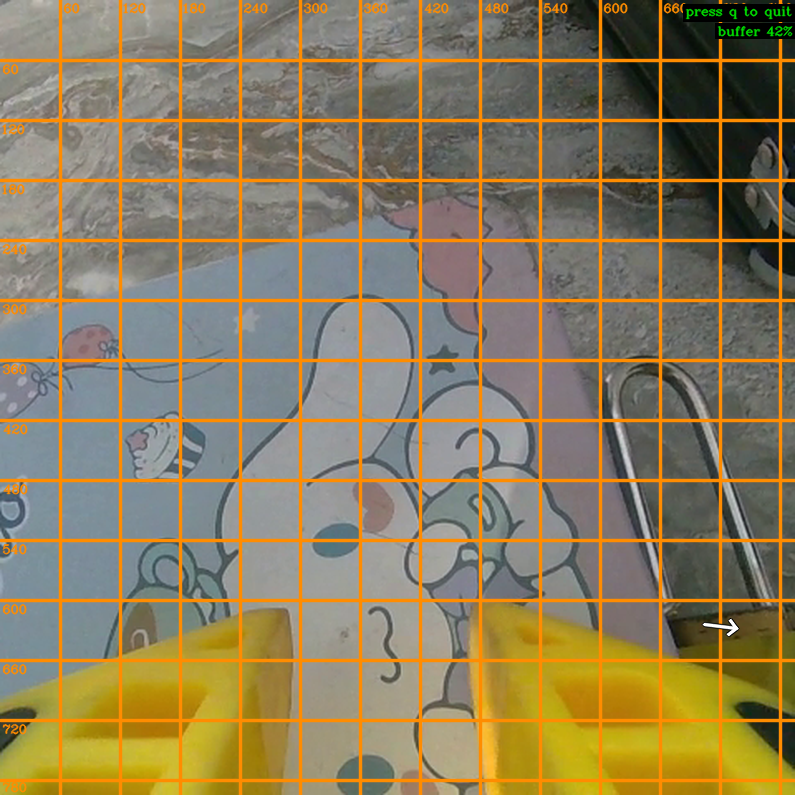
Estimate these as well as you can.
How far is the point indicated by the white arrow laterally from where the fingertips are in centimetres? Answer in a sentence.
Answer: Lining my fingers up with the point indicated by the white arrow takes a sideways move of 6.0 cm to the right.
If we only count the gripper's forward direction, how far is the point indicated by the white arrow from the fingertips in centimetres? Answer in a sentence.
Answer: The point indicated by the white arrow lies ahead of the gripper tips, along the gripper axis, by 1.3 cm.
